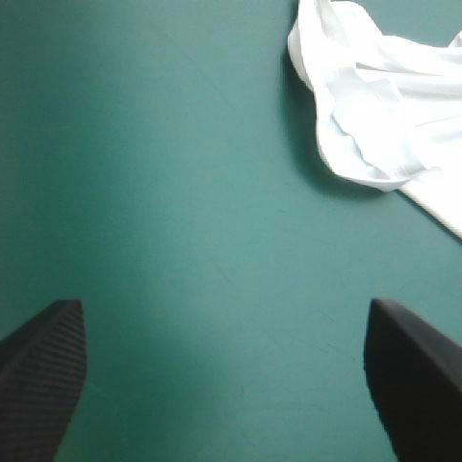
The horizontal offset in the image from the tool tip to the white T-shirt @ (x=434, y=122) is 7 inches to the right.
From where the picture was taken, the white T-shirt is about 16 inches away.
